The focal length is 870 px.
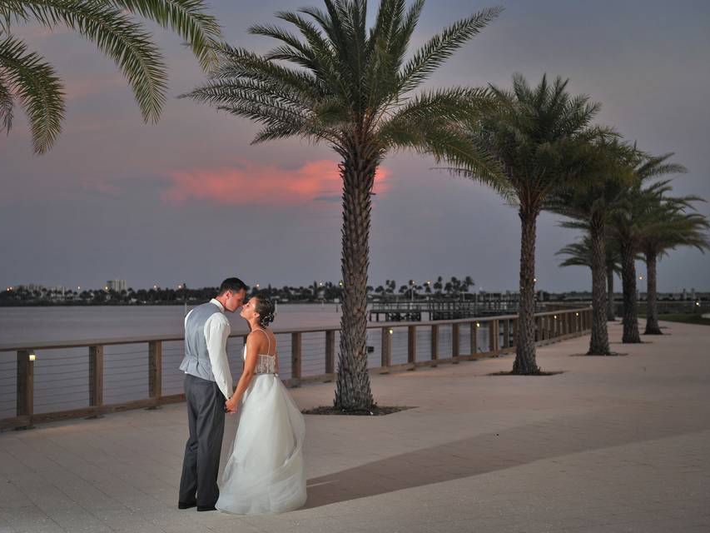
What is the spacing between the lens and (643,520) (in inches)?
246

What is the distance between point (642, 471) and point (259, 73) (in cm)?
830

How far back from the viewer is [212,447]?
6517 mm

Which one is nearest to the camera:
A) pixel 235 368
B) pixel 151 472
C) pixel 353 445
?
pixel 151 472

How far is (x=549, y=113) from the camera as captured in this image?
20.4 meters

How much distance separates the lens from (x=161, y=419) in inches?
459

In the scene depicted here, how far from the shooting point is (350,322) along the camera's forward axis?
13070mm

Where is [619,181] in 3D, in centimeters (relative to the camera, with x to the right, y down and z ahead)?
(659, -213, 2173)

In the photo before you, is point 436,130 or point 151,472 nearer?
point 151,472

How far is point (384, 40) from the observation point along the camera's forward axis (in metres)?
12.3

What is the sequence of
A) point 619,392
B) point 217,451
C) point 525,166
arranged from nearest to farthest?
point 217,451
point 619,392
point 525,166

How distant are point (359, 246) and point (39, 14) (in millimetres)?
5726

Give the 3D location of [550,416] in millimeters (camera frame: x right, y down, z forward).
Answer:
(2658, 2041, 11850)

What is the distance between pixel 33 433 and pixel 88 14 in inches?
194

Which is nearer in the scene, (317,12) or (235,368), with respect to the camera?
(317,12)

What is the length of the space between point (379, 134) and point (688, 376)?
346 inches

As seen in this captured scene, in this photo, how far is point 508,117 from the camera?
701 inches

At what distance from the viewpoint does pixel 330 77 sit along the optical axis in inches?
514

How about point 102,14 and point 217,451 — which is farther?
point 102,14

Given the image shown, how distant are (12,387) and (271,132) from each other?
20448 mm

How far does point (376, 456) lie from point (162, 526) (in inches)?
127

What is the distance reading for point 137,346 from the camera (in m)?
64.6

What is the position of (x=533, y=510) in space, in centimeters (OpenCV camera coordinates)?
(135, 184, 658)
